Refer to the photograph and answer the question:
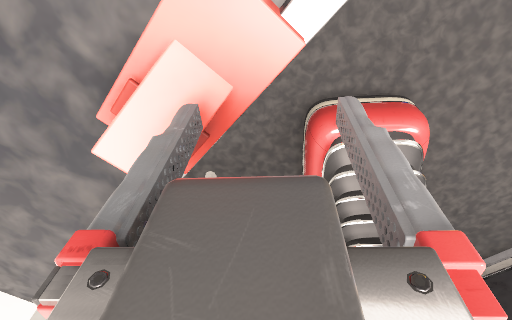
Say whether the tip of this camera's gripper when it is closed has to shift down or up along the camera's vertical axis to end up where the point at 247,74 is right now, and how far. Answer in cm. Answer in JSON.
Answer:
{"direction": "up", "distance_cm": 3.6}

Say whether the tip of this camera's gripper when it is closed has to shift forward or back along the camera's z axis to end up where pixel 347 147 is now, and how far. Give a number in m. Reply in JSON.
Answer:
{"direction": "back", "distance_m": 0.030}

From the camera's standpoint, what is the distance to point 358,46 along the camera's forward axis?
3.429 feet

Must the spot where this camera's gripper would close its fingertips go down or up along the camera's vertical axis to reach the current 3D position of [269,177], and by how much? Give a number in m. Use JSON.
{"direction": "down", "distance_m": 0.031}

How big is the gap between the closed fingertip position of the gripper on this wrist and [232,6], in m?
0.077

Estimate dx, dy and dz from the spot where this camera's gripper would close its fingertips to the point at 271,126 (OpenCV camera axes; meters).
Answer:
(0.064, -0.125, 1.098)

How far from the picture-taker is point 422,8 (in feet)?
3.156

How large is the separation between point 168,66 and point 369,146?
0.151m

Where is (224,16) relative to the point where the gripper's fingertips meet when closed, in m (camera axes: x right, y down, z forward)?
(-0.028, -0.068, 0.019)

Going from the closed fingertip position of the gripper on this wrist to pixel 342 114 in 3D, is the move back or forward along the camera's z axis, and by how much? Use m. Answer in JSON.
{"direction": "back", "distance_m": 0.021}

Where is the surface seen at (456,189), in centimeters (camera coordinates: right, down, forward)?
(102.4, 15.1, 141.3)

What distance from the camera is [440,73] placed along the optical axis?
108.5cm

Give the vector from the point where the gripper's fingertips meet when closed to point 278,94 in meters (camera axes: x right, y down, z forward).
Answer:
(0.089, -0.250, 1.007)

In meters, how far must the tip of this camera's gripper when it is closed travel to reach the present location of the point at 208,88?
0.065

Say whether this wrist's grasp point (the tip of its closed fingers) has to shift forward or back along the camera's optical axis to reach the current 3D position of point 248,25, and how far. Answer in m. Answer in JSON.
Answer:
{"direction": "forward", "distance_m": 0.021}

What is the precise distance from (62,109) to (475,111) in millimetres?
1438

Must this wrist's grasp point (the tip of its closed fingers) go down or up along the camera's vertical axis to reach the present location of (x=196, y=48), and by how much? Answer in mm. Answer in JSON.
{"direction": "up", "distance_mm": 52}

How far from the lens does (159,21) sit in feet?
0.621

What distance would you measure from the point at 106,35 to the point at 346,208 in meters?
0.858

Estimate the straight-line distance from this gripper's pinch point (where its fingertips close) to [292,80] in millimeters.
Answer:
1024
